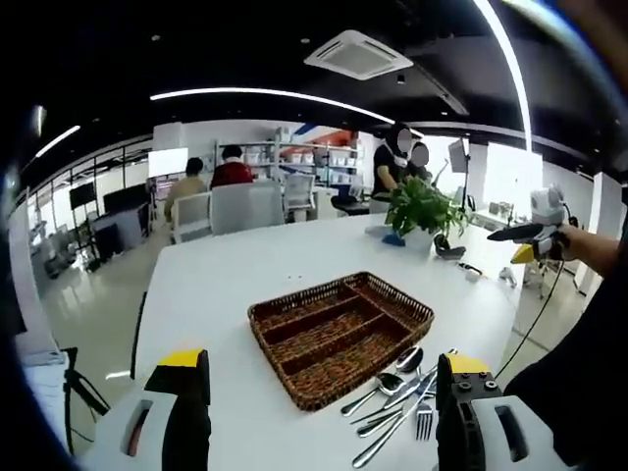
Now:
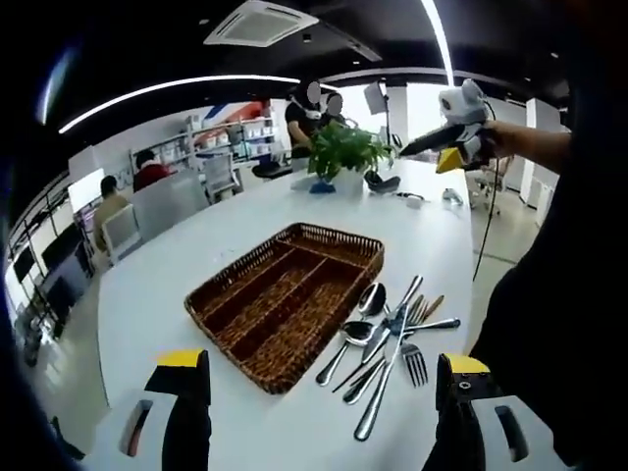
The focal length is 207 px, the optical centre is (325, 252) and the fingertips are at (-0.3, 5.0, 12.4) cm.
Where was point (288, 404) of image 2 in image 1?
[312, 422]
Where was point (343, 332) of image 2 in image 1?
[378, 379]
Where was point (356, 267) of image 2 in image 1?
[406, 328]
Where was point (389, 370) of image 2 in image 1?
[401, 420]
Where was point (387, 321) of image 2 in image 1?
[415, 381]
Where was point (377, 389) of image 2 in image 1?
[386, 432]
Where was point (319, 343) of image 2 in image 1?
[355, 382]
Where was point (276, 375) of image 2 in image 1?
[313, 396]
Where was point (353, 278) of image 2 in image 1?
[401, 337]
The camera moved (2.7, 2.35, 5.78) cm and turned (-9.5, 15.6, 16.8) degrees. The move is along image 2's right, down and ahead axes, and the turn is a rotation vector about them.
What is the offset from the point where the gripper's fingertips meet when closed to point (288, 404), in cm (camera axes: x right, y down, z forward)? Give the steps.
Same point in image 1: (312, 422)
Lens distortion: too large to triangulate
Estimated depth ≈ 20.9 cm
Right of the camera ≈ -4.6 cm
Down from the camera ≈ 19.4 cm
Offset = (right, down, depth) − fingertips = (-4.6, 19.4, 20.9) − (-0.3, 5.0, 12.4) = (-4.3, 14.4, 8.5) cm
Is that point where the fingertips would close? no
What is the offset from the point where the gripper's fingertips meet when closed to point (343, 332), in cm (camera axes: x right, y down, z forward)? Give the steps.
Same point in image 1: (378, 379)
Lens distortion: too large to triangulate
Estimated depth ≈ 28.1 cm
Right of the camera ≈ 2.7 cm
Down from the camera ≈ 11.4 cm
Offset = (right, down, depth) − fingertips = (2.7, 11.4, 28.1) − (-0.3, 5.0, 12.4) = (3.0, 6.4, 15.7) cm
Is that point where the fingertips would close? no
